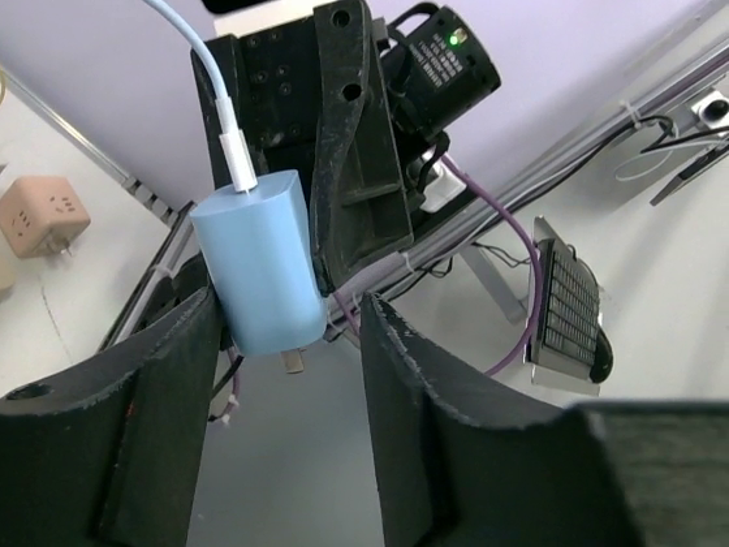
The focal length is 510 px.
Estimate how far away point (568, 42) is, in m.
0.653
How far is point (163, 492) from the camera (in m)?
0.092
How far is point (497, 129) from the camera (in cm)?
71.5
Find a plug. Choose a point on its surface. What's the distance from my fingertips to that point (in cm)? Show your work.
Where the fingertips would meet: pixel (290, 301), depth ≈ 14.9 cm
Plug: pixel (42, 216), depth ≈ 46.2 cm
Forward = object depth - fingertip depth = 46.2 - 14.9 = 31.3 cm
Right of the fingertips ≈ -23.9 cm
Down from the fingertips ≈ -3.9 cm
Straight-line distance = √(forward² + right² + down²) = √(31.3² + (-23.9)² + (-3.9)²) = 39.6 cm
